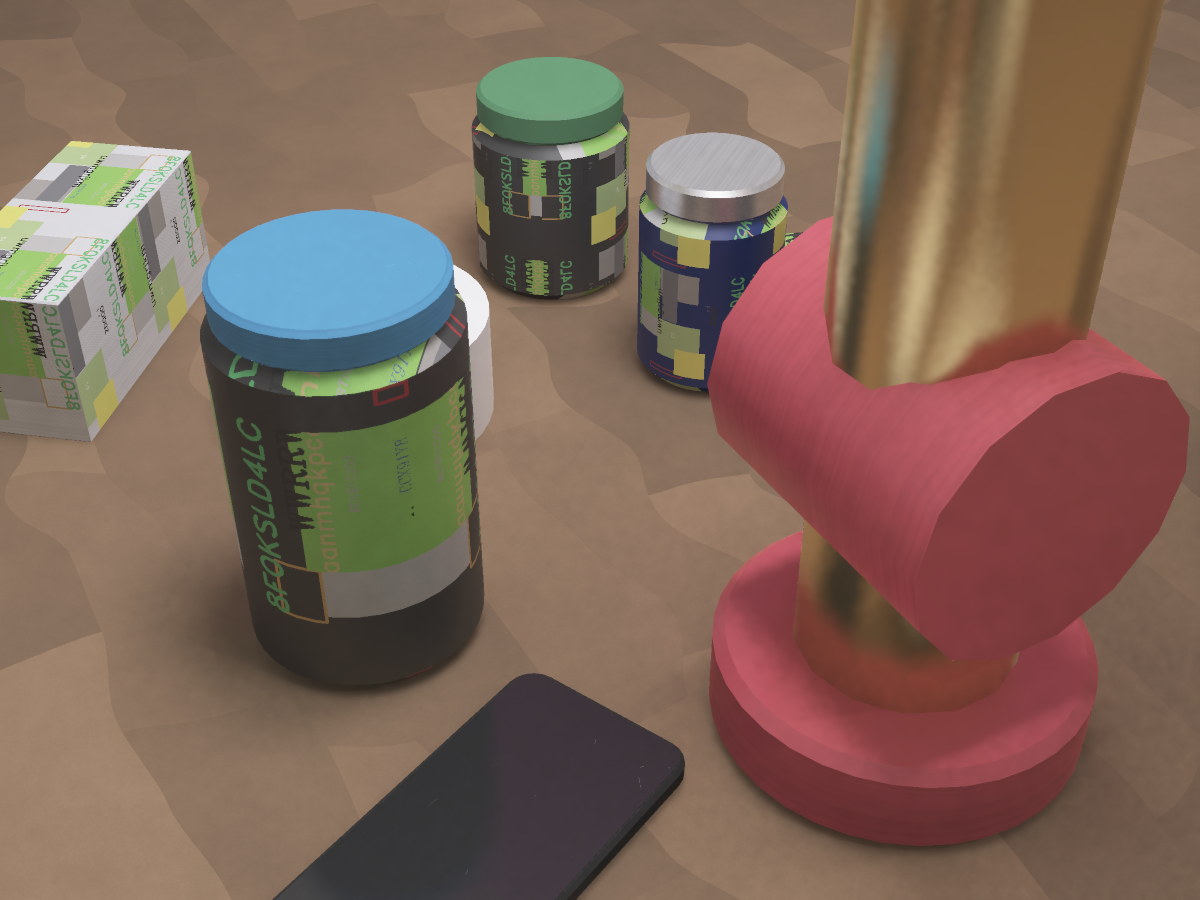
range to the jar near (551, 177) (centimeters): 70.4
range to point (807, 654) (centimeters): 50.3
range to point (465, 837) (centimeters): 48.1
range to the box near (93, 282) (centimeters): 64.4
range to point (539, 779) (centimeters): 50.0
